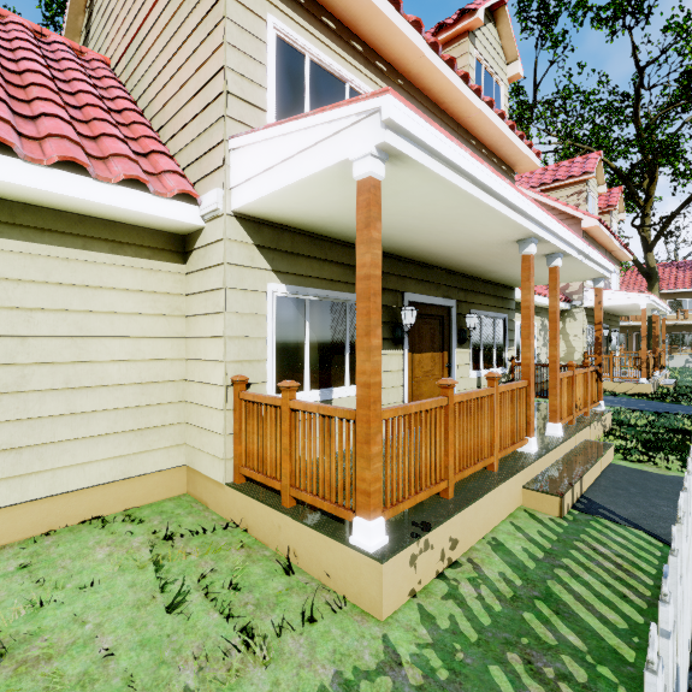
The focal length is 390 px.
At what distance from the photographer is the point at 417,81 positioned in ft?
20.7

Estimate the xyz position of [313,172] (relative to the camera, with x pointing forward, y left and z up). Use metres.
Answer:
(3.05, 0.26, 1.39)

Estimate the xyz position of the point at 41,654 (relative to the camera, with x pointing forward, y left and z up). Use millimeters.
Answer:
(2207, 1780, -1799)

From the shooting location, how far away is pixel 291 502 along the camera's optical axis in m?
3.37

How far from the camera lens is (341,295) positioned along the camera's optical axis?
5.12 meters

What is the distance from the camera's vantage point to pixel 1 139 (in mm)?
2824

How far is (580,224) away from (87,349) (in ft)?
55.0

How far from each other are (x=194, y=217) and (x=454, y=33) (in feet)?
24.3

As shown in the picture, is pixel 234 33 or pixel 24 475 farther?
pixel 234 33

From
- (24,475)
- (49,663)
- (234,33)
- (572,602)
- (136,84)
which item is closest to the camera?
(49,663)

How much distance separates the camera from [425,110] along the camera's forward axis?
665cm

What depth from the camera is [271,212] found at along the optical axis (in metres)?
3.97

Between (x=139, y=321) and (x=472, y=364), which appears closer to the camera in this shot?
(x=139, y=321)

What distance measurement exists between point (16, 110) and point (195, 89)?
1.74 meters

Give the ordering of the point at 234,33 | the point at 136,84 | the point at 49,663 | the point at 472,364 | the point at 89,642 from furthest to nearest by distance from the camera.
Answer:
the point at 472,364, the point at 136,84, the point at 234,33, the point at 89,642, the point at 49,663

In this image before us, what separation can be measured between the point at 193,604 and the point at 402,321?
4.57 m

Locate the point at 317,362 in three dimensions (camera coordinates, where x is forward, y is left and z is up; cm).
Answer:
(489, 37, -21)

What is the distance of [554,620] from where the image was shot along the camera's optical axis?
8.88 feet

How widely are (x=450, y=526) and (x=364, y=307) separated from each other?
1.99m

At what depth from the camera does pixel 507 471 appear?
4.38m

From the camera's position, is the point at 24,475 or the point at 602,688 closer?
the point at 602,688

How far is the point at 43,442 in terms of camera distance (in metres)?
3.49

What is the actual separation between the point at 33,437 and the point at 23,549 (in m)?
0.94
